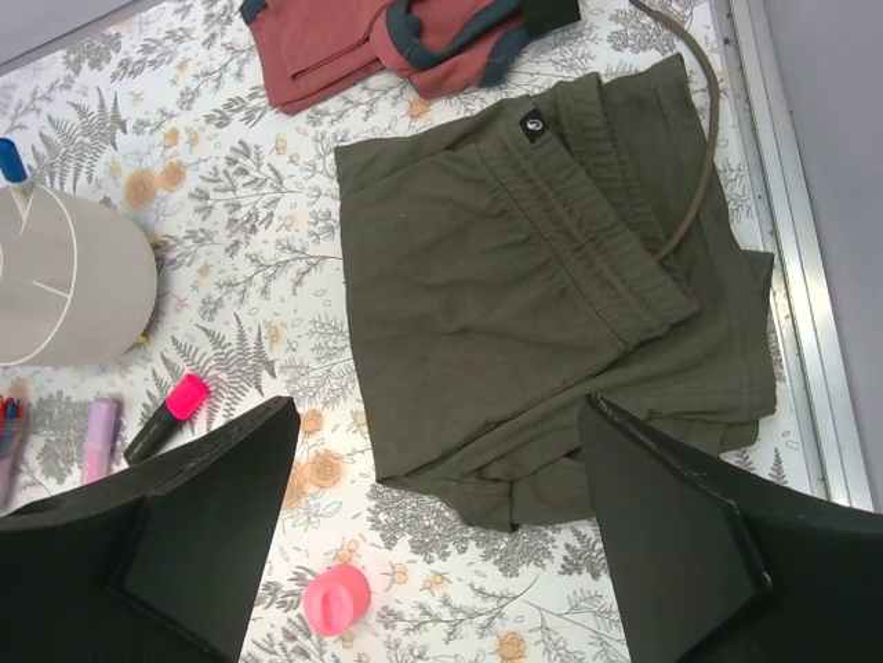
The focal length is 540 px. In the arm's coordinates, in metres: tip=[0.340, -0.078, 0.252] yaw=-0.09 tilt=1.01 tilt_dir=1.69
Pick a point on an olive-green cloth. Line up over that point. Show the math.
Olive-green cloth: at (511, 293)
Where the gripper would land: (549, 399)
Gap right in the picture ≈ -0.022 m
Gap up in the picture ≈ 0.069 m
Picture right, in the arm's axes = (cos(yaw), sin(yaw)) = (cos(-0.09), sin(-0.09)) = (0.996, -0.090)
Picture up, in the arm's axes = (-sin(yaw), cos(yaw)) = (0.090, 0.996)
Move = gap right * picture right + gap up * picture up = -0.022 * (0.996, -0.090) + 0.069 * (0.090, 0.996) = (-0.016, 0.071) m
Goal = tip + move = (0.340, -0.078) + (-0.016, 0.071) = (0.324, -0.007) m
Length of the move = sqrt((-0.016)^2 + 0.071^2) = 0.073 m
Lined up already (within 0.02 m)? 0.073 >= 0.02, so no
